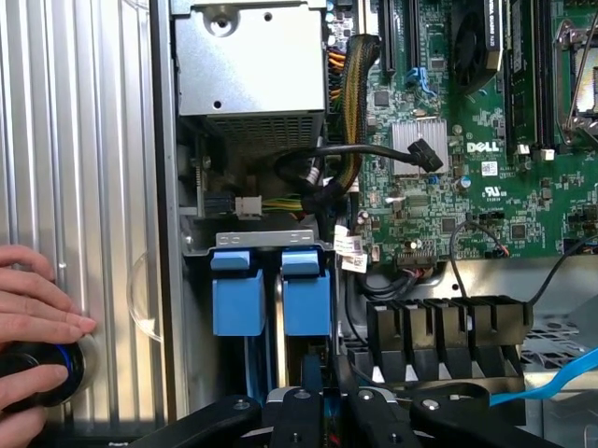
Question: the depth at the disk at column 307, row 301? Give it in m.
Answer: Approx. 0.166 m

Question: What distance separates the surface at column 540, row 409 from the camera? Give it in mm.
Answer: Approx. 223 mm

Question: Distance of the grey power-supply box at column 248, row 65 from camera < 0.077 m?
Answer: Nope

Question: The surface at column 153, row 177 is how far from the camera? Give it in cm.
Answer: Approx. 32.9 cm

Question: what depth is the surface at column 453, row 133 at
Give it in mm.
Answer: Approx. 303 mm

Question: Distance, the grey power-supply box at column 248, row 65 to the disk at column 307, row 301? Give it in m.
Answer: Approx. 0.106 m

